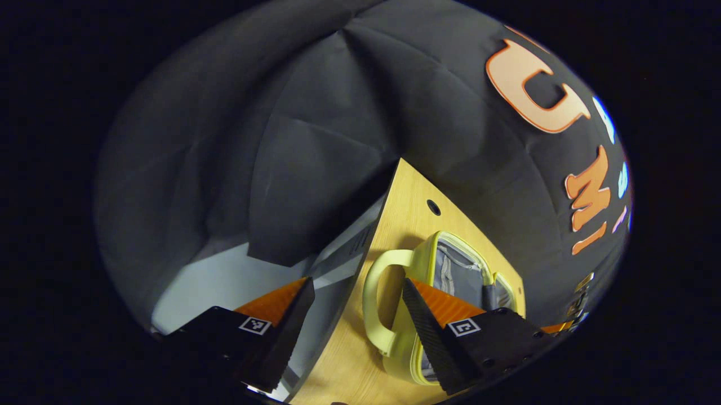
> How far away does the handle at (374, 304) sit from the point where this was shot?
The z-distance from the camera to the handle at (374, 304) is 154 mm.
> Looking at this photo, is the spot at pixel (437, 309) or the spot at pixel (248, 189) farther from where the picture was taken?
Of the spot at pixel (437, 309) and the spot at pixel (248, 189), the more distant from the viewpoint is the spot at pixel (248, 189).
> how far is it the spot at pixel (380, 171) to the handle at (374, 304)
Between the spot at pixel (380, 171) and the handle at (374, 304), the distance is 539 mm.
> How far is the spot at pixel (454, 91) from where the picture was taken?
The spot at pixel (454, 91) has a depth from the camera of 341 mm.
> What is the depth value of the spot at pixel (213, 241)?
The depth of the spot at pixel (213, 241) is 610 mm.
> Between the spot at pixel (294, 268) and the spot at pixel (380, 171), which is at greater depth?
Of the spot at pixel (294, 268) and the spot at pixel (380, 171), the more remote from the camera is the spot at pixel (294, 268).
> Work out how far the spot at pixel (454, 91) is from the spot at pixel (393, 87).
distance from the spot at pixel (454, 91) to the spot at pixel (393, 87) is roughly 169 mm
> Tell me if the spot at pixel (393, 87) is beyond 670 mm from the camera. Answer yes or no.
no
